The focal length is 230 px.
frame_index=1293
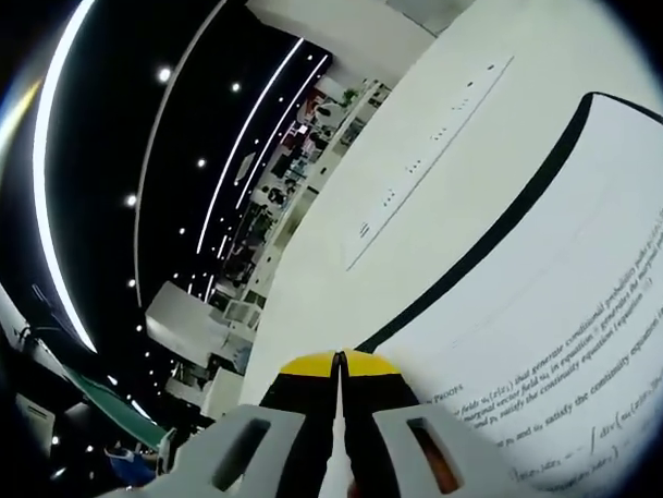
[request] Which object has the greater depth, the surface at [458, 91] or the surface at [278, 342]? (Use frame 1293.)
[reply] The surface at [278, 342].
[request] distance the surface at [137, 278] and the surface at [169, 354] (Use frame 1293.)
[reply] ~206.0 cm.
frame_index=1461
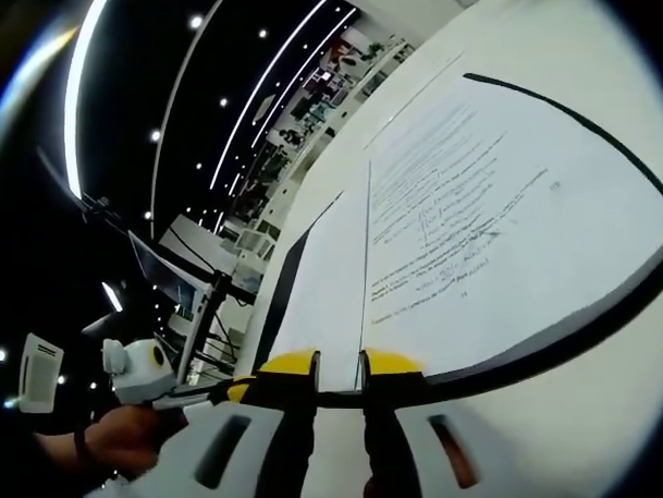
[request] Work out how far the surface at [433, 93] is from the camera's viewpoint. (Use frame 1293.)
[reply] ~26.6 cm.
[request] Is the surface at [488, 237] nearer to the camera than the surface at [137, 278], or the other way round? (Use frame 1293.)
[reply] The surface at [488, 237].
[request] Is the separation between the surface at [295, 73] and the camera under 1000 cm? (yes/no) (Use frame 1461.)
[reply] Yes.
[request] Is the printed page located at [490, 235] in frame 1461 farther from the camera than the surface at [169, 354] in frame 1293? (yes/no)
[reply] No.
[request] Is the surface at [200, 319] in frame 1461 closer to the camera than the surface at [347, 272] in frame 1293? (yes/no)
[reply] No.
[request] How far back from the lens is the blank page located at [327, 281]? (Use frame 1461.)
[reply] ~24.2 cm.
